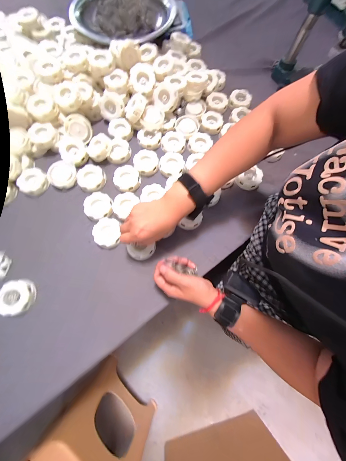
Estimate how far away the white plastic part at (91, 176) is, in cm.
42.8
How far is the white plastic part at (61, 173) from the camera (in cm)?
42.7
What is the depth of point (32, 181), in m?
0.41
